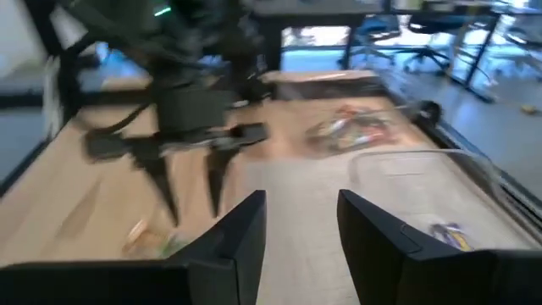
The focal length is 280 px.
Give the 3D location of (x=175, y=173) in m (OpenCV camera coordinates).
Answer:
(-0.168, 0.034, 0.457)

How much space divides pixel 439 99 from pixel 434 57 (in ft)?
3.544

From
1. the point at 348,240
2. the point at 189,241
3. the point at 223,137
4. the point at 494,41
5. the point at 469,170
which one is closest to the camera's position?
the point at 348,240

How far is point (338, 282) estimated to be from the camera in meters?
0.312

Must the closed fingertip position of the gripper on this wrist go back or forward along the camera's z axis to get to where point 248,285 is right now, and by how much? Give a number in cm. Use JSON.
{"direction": "back", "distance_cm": 3.7}

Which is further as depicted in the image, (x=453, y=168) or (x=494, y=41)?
(x=494, y=41)

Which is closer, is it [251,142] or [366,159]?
[251,142]

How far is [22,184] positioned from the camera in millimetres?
428

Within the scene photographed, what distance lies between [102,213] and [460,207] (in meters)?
0.520

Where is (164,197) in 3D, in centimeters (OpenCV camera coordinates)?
(-11.2, 4.5, 27.4)

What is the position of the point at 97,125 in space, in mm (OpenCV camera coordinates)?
(-372, -56, 568)

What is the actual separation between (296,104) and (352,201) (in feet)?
1.927

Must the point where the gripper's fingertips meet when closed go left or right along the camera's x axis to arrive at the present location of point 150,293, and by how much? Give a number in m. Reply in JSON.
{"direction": "left", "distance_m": 0.027}

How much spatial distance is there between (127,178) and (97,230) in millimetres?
102

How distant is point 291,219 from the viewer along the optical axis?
383mm

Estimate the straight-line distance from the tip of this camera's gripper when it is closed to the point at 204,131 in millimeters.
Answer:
192

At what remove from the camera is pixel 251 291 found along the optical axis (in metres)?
0.075

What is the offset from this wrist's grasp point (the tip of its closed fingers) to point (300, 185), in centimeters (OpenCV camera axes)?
(2.7, 3.4, 32.9)

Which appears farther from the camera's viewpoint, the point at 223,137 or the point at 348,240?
the point at 223,137

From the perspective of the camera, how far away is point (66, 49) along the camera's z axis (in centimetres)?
52.1

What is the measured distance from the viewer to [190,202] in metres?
0.404

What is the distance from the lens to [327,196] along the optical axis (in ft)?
1.379

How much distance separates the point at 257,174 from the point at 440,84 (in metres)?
3.234

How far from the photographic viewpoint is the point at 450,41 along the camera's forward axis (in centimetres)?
330.8

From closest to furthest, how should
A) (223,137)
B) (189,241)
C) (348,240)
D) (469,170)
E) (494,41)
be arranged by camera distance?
(348,240) < (223,137) < (189,241) < (469,170) < (494,41)

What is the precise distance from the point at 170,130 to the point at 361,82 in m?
0.622

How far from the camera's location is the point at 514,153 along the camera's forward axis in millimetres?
1979
